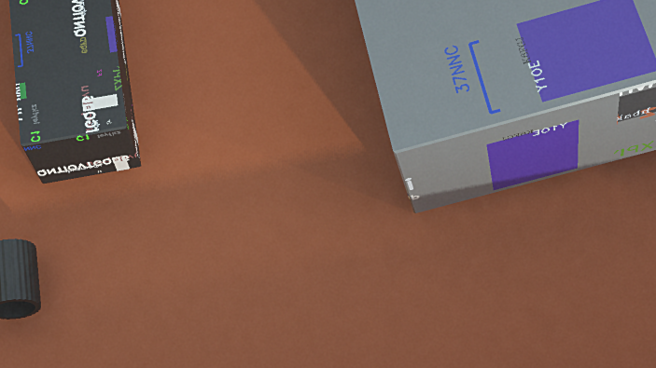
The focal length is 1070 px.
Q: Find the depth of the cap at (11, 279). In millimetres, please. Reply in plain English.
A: Its depth is about 424 millimeters.
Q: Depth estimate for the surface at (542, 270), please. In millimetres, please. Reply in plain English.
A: 444 millimeters, roughly.
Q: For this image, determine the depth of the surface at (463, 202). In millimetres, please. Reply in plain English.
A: Estimated at 458 millimeters.
